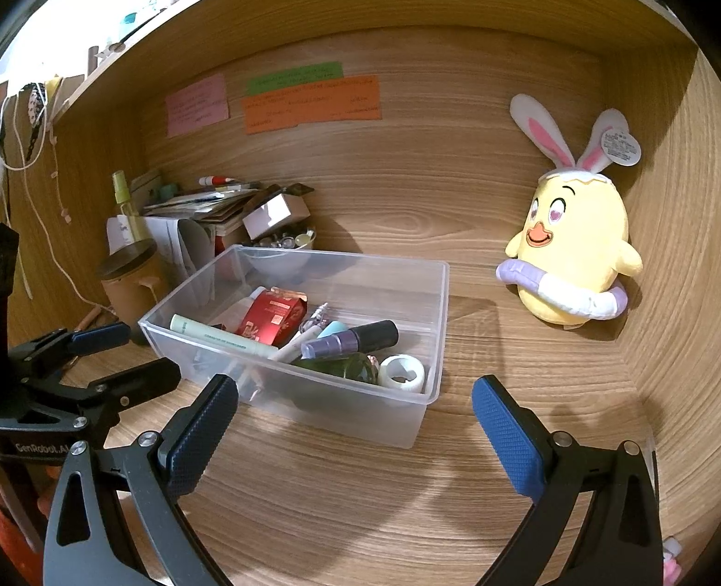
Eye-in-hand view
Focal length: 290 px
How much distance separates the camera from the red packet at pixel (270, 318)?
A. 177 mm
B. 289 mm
B.
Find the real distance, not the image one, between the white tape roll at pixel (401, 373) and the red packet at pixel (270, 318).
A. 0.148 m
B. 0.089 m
A.
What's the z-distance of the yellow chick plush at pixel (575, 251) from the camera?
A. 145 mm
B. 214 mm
B.
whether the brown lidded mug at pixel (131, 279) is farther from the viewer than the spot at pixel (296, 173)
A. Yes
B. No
B.
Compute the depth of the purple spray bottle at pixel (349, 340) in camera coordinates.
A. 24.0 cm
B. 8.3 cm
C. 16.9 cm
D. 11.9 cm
A.
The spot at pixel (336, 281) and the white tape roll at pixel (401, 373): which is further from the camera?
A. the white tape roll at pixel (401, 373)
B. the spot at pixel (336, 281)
B.
